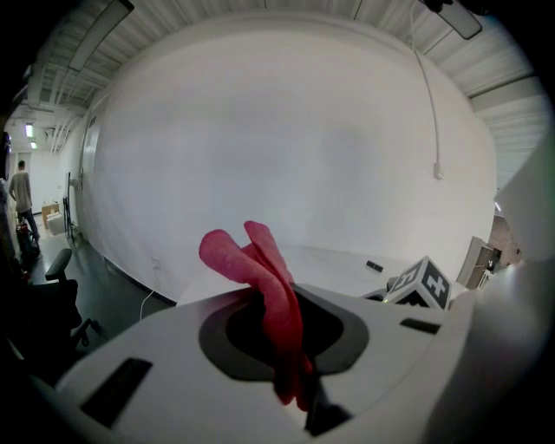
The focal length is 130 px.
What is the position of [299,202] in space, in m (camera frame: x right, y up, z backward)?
(0.092, 0.082, -0.568)

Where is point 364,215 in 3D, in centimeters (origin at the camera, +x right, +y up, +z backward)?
(41.0, 2.7, -55.8)

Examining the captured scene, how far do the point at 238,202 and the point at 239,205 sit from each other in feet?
0.04

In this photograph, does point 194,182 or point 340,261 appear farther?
point 194,182

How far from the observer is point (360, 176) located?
0.53 m

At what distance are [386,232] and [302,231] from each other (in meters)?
0.45

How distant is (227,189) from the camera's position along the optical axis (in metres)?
0.58

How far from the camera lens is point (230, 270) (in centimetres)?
9.0

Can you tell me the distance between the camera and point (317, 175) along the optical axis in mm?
540

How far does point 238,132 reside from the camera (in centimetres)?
52.0

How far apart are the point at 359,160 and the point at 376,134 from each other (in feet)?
0.59

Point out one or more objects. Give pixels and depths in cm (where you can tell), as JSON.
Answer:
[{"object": "person", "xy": [18, 198]}, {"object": "cloth", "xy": [263, 276], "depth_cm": 8.9}]

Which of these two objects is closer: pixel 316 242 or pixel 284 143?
pixel 284 143

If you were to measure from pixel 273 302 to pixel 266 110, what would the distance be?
69.8 cm

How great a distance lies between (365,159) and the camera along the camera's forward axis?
1.659 feet

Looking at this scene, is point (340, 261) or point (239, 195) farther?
point (239, 195)

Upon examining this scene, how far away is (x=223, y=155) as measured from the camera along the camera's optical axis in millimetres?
548

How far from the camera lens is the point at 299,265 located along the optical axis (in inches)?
17.55
